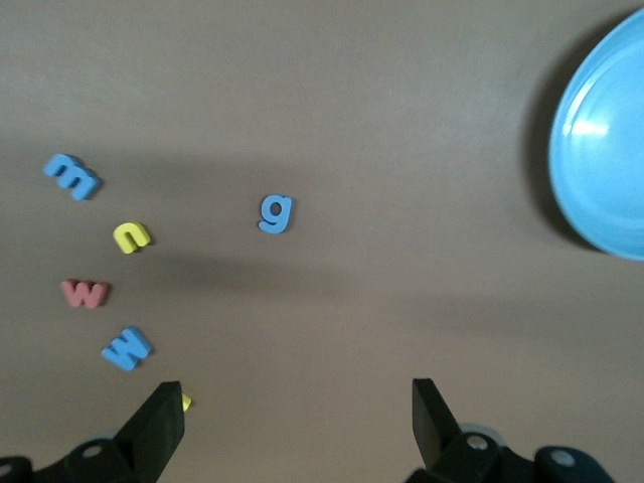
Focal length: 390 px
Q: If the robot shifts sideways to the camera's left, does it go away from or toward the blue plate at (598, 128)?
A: away from
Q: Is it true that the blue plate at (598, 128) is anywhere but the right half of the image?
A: no
